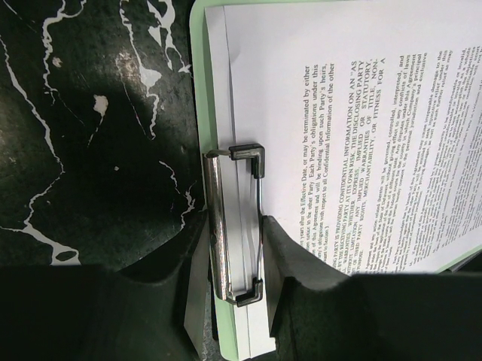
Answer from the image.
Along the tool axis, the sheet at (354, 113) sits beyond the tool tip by 1.9 inches.
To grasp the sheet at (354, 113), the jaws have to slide right.
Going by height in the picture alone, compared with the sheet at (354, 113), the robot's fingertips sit lower.
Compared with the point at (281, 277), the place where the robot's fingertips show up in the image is higher.
